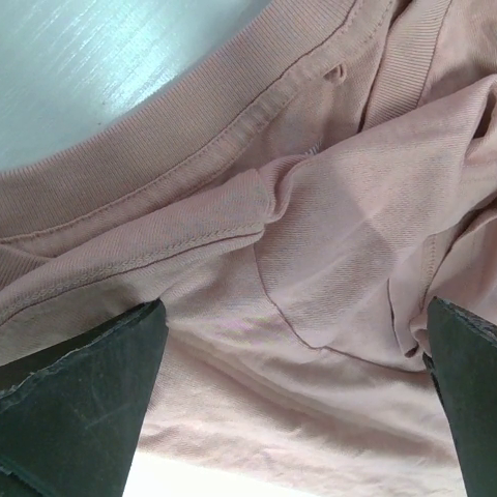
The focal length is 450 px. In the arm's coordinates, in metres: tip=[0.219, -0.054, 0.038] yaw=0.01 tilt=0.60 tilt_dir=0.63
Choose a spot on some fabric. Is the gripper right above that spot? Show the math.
Fabric: pixel (348, 176)
Spot straight below the gripper: (283, 288)
Error right in the image ≈ 0.024 m
Error up in the image ≈ 0.038 m
Image right, in the arm's axes = (cos(yaw), sin(yaw)) = (cos(0.01), sin(0.01)) = (1.000, 0.010)
Image up, in the arm's axes = (-sin(yaw), cos(yaw)) = (-0.010, 1.000)
Move = error right × image right + error up × image up = 0.024 × (1.000, 0.010) + 0.038 × (-0.010, 1.000) = (0.024, 0.038) m
New position = tip + move = (0.219, -0.054) + (0.024, 0.038) = (0.243, -0.016) m
Length of the move = √(0.024² + 0.038²) = 0.045 m
Lined up (within 0.02 m)? 0.045 ≥ 0.02, so no
